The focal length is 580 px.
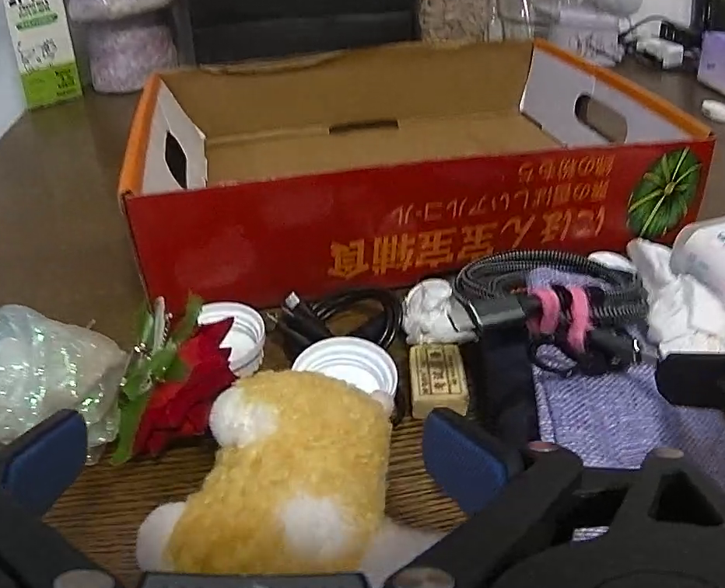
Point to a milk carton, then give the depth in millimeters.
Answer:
(36,17), 543 millimeters

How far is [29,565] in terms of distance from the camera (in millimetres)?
56

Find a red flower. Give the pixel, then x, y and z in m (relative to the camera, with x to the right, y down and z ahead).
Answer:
(183, 390), at (-0.060, 0.033, 0.190)

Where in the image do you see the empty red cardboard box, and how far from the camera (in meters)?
(417,219), 0.263 meters

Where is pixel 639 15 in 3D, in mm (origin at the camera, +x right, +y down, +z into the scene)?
(469, -434, 786)

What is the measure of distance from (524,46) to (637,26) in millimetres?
435

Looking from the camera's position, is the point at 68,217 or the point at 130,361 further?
the point at 68,217

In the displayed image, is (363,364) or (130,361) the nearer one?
(130,361)

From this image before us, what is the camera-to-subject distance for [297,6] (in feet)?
1.962

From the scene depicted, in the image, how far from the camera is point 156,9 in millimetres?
578

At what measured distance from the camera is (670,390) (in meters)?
0.178

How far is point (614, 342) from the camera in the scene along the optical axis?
20.2 centimetres

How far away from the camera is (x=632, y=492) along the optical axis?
0.265 feet

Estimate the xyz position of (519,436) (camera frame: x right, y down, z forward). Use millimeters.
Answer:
(54, 48, 188)

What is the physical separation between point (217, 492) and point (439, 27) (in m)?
0.648

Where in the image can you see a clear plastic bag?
(36, 374)

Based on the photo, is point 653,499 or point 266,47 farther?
point 266,47

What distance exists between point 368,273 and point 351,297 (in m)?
0.014

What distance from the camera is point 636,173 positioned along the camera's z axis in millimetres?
284

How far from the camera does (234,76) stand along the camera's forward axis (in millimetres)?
415

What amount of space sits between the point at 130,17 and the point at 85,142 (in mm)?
186
